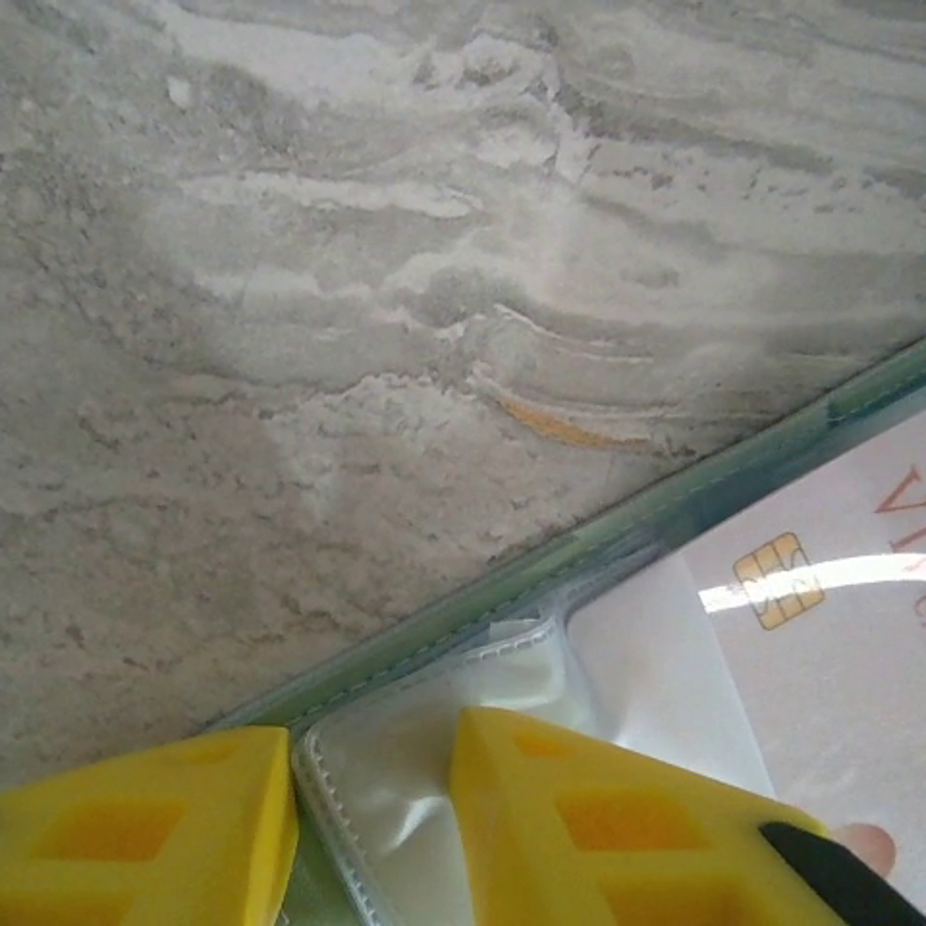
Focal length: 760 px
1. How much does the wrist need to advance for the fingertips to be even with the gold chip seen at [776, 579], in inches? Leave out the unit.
0.8
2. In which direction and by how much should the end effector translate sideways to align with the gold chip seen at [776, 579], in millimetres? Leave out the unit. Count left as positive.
-57
